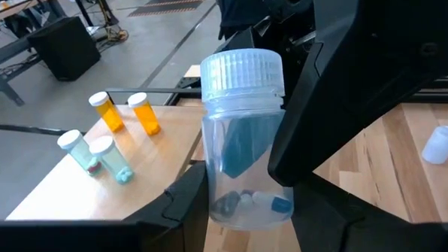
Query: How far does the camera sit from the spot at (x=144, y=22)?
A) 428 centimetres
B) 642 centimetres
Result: A)
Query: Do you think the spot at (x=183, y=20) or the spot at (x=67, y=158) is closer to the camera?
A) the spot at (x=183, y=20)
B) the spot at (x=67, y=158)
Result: B)
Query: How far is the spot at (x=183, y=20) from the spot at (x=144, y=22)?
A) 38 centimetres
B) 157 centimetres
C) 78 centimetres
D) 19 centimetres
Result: C)
